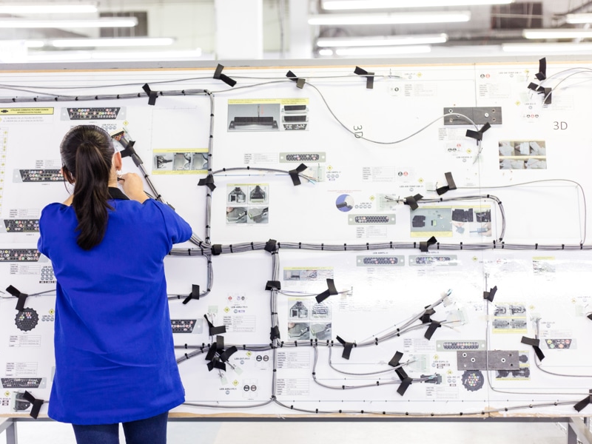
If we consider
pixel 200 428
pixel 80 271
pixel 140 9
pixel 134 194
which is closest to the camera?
pixel 80 271

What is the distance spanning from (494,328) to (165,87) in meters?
1.57

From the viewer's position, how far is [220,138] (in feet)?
5.88

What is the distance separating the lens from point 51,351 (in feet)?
5.63

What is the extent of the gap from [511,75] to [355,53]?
4177mm

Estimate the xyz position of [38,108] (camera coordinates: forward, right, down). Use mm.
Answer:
(1812, -1032, -456)

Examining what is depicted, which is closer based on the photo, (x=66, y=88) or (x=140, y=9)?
(x=66, y=88)

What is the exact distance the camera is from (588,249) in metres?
1.74

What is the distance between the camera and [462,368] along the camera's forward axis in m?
1.71

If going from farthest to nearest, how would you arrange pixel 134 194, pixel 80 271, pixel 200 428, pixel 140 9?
pixel 140 9
pixel 200 428
pixel 134 194
pixel 80 271

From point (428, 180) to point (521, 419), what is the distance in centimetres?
94

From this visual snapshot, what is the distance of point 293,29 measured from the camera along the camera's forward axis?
561cm

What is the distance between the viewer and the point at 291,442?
268 centimetres

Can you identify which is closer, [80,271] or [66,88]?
[80,271]

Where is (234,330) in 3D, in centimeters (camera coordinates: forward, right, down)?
(172, -23, 41)

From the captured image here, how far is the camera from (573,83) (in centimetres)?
180

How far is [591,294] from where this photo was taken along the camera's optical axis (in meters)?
1.73

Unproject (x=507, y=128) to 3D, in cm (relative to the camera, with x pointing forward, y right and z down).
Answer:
(179, 82, -36)

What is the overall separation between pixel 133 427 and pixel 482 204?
1.42 m

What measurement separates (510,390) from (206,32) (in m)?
5.62

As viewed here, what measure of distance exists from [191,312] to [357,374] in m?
0.66

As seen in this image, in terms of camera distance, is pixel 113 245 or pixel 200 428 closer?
pixel 113 245

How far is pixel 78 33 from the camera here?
613 centimetres
